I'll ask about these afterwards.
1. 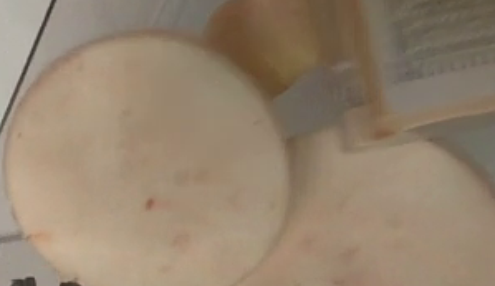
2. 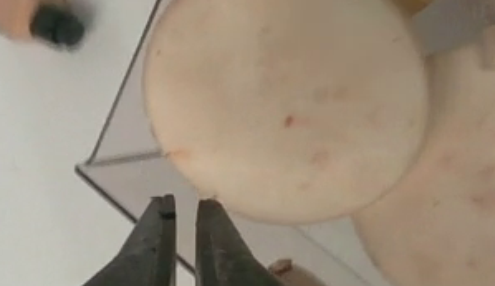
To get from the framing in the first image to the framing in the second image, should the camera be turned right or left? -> Left.
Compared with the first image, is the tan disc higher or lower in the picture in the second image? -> Higher.
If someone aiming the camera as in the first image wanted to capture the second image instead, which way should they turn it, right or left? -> Left.
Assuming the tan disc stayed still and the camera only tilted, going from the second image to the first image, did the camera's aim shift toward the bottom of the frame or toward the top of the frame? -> Toward the top of the frame.
